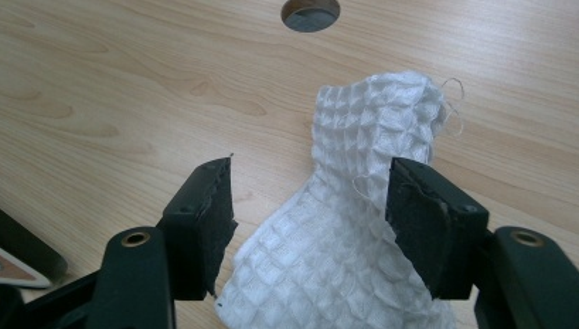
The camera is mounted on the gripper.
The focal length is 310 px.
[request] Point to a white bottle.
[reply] I can't find the white bottle in this picture.
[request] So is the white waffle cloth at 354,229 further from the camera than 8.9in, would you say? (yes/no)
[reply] no
